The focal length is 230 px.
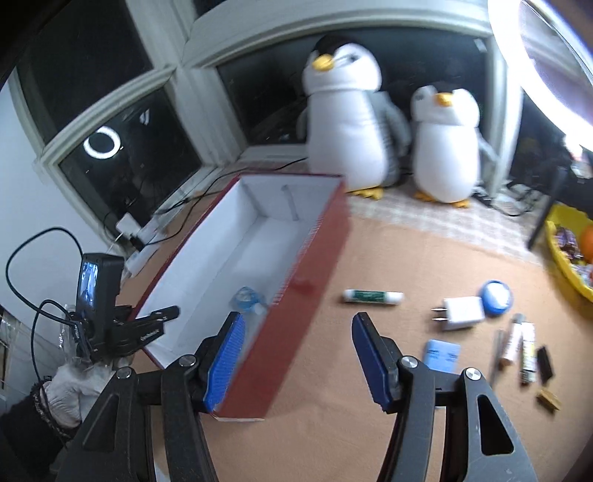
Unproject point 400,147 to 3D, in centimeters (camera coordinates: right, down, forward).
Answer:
(18.2, -19.3, 34.3)

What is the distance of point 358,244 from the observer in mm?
348

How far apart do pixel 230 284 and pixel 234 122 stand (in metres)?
0.510

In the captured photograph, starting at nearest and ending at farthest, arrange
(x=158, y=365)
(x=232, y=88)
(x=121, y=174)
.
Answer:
(x=158, y=365) < (x=121, y=174) < (x=232, y=88)

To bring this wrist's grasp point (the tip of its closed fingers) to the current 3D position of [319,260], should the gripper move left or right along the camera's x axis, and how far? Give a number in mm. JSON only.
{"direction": "right", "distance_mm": 24}

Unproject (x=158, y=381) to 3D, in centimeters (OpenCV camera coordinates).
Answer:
(-5.1, 4.6, 6.4)

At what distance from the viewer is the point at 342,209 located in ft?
1.013

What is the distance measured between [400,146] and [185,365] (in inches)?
16.56

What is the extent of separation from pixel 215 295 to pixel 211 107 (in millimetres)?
532

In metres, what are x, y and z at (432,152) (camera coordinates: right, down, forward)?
(0.216, -0.167, 0.294)

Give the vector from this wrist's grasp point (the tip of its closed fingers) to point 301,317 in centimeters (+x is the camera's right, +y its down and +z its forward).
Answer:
(0.4, 3.4, 12.9)

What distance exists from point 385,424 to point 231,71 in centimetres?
78.3

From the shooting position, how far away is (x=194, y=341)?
31.3cm

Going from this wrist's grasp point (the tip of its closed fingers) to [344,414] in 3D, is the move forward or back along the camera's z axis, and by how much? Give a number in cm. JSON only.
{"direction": "forward", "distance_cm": 7.9}

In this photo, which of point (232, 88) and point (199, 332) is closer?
point (199, 332)

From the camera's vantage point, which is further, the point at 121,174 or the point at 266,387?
the point at 121,174

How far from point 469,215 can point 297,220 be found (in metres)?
0.325

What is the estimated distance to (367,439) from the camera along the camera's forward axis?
0.598ft

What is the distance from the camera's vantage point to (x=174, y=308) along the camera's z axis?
0.304m

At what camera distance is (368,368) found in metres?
0.082

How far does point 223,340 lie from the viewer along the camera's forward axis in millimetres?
89

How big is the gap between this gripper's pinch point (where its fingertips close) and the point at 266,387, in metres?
0.138

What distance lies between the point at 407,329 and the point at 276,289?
0.194 metres

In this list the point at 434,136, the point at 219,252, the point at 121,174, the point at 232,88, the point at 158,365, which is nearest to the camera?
the point at 158,365

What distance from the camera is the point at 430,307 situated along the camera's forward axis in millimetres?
257

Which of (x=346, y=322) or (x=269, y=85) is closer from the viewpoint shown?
(x=346, y=322)

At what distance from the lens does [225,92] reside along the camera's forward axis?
1.675 feet
